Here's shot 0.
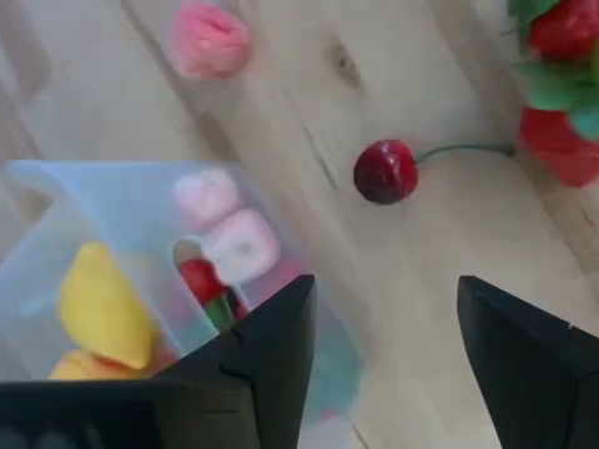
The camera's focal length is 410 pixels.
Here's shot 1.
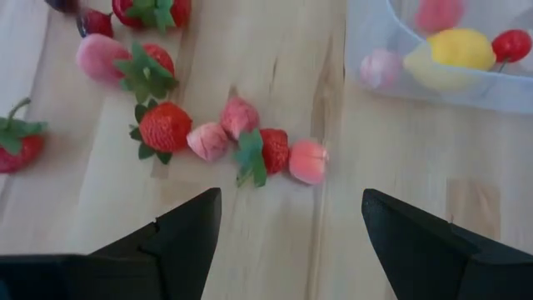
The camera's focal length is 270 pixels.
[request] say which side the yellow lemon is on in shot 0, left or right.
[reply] left
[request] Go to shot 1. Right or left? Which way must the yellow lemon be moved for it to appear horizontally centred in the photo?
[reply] left
